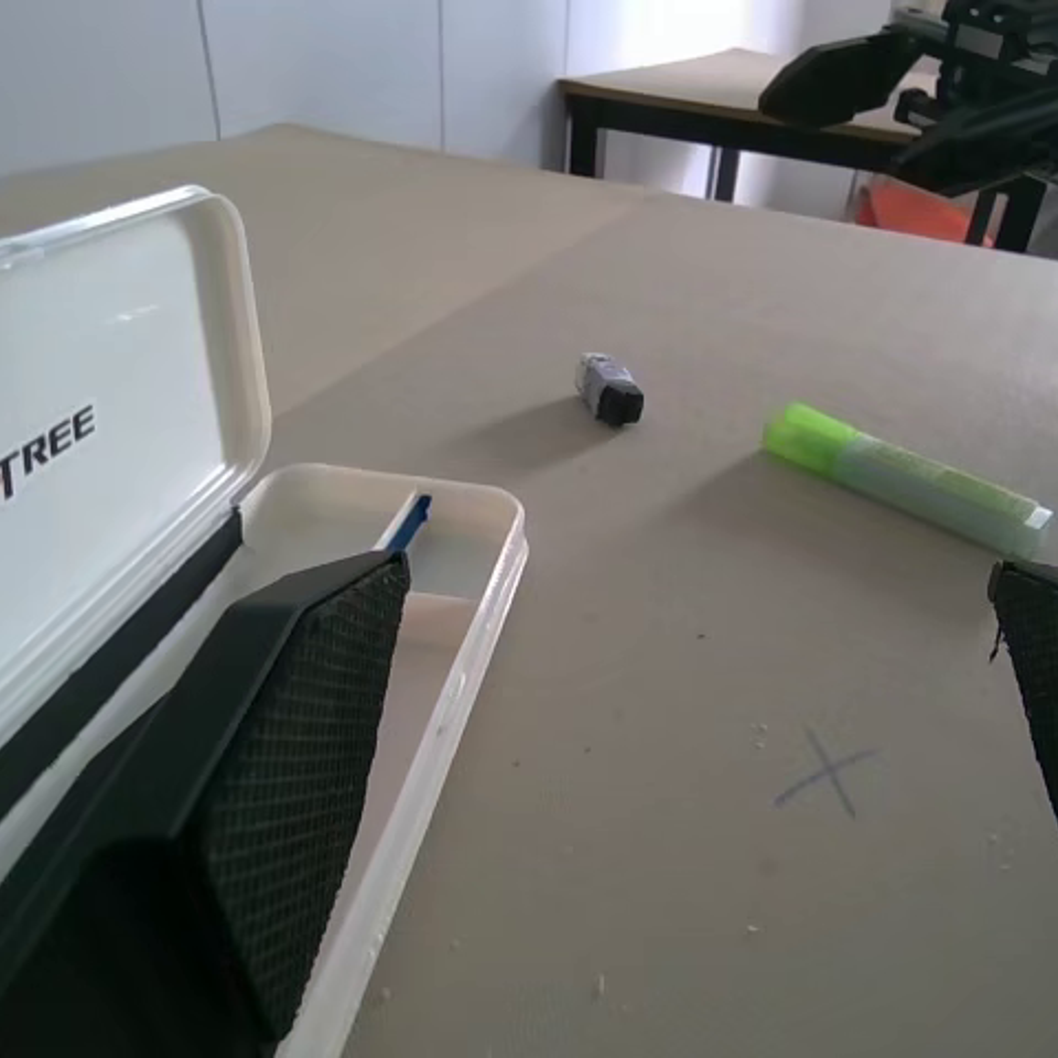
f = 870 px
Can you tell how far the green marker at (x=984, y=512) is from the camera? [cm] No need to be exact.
Approximately 30 cm.

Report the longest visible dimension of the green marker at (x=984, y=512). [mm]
I'd say 109 mm.

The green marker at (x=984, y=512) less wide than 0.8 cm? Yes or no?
No

